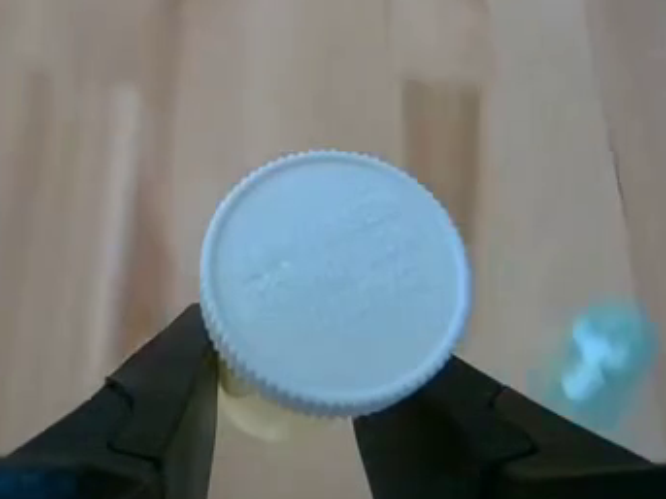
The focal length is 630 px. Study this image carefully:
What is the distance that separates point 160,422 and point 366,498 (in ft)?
0.448

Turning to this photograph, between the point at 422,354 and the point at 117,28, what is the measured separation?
0.195 meters

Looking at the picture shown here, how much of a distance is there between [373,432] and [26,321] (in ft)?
0.415

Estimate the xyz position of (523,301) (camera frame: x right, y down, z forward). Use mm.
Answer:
(62, 17, 223)

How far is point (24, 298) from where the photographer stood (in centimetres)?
17.7

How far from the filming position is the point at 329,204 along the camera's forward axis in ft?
0.232

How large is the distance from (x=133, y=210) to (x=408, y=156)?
0.326 ft

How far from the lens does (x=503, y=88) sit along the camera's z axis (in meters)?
0.253

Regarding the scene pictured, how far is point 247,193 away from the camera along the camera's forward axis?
0.070 m

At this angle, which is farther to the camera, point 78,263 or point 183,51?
point 183,51

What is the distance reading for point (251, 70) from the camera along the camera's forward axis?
22.5 cm

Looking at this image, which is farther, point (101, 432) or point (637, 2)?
point (637, 2)

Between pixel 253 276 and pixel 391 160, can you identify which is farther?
pixel 391 160

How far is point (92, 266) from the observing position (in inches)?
7.31

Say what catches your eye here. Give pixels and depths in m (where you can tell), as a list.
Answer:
- pale yellow bottle (251, 406)
- ribbed white cap (334, 280): 0.068 m

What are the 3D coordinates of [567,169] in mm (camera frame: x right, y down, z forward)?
(86, -30, 248)

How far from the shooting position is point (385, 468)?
89 mm

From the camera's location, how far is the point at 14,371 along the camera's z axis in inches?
6.67
